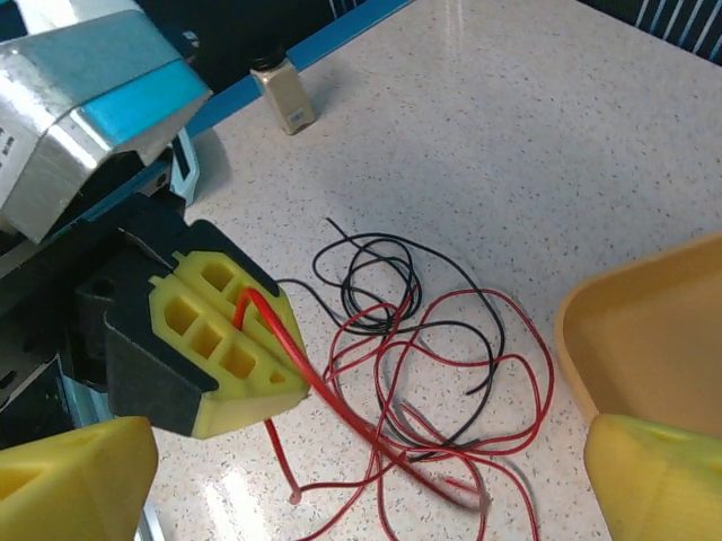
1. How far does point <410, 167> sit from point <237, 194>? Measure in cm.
Roughly 20.5 centimeters.
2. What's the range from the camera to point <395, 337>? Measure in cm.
Maybe 39.7 centimeters.
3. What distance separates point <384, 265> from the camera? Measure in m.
The depth is 0.434 meters.
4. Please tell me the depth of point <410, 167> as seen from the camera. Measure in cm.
That's 48.6 centimeters.
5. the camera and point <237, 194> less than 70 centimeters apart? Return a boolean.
True
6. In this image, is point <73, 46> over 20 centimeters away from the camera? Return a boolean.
False
